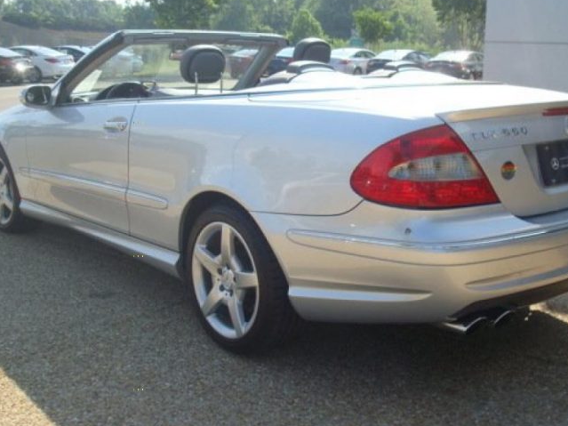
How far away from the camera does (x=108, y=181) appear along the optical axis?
15.3 ft

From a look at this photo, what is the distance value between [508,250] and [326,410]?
0.97 metres

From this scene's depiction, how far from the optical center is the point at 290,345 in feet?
12.8

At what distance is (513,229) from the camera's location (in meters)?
3.12

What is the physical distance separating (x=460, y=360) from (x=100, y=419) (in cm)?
164

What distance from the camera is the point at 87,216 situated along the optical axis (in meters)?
4.99

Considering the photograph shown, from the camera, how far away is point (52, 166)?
529 centimetres

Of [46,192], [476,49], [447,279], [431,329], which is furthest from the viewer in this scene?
[476,49]

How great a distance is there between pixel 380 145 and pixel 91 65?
2535 mm

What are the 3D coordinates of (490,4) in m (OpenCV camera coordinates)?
(2.73, -2.76, 10.56)

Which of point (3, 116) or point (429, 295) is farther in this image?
point (3, 116)

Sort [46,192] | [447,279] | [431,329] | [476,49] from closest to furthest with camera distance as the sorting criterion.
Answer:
1. [447,279]
2. [431,329]
3. [46,192]
4. [476,49]

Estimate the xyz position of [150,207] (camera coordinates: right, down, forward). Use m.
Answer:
(-0.70, -0.03, 4.27)

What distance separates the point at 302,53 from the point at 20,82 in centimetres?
2630

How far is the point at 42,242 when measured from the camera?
596cm

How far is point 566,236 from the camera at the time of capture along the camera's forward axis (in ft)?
10.7

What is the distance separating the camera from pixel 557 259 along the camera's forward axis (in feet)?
10.7

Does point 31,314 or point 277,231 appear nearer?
point 277,231

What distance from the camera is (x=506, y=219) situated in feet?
10.3

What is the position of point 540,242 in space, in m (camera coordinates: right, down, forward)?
(1.02, 0.12, 3.17)

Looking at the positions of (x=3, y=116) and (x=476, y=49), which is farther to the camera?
(x=476, y=49)

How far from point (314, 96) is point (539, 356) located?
5.29ft

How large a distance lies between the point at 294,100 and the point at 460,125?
0.87m
